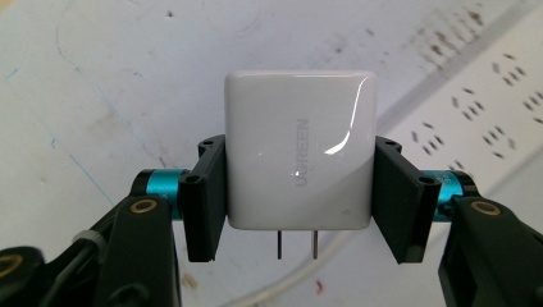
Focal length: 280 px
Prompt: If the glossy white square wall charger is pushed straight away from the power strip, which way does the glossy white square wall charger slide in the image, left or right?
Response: left

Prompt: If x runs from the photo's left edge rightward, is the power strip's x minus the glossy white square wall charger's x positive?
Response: yes

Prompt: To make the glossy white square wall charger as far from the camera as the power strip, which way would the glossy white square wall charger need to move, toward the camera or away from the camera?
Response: away from the camera

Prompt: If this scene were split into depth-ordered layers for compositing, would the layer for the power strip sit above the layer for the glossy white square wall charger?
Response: no

